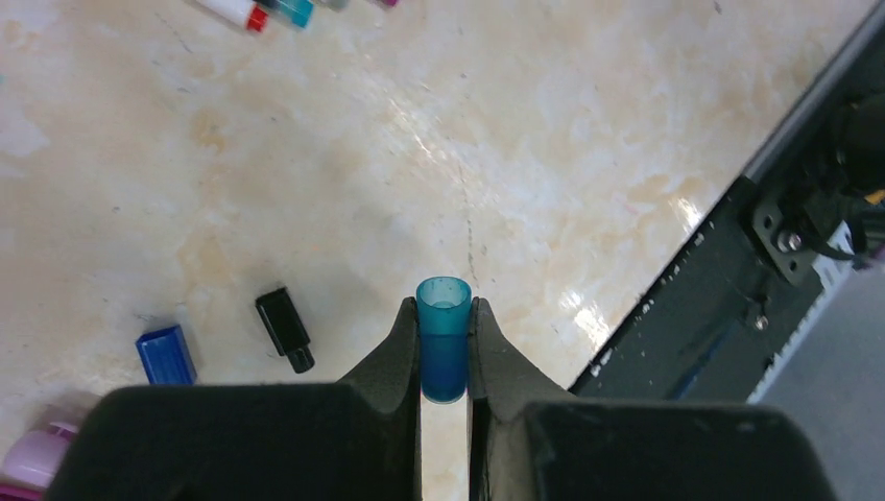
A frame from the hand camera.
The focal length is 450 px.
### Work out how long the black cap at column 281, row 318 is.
3.5 centimeters

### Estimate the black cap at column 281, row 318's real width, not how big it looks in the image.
1.3 centimeters

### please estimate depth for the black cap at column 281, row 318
17.2 centimeters

